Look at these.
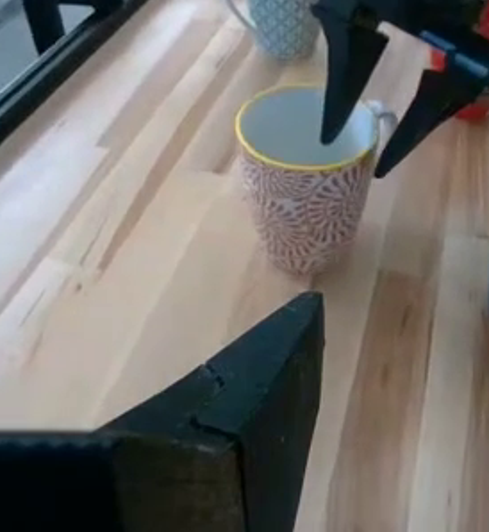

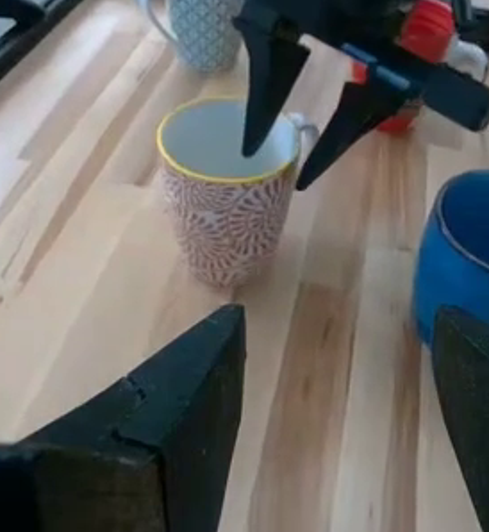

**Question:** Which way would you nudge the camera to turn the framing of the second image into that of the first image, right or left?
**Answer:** left

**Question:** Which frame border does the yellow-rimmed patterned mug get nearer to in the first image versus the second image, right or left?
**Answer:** right

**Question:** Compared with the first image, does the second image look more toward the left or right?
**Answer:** right

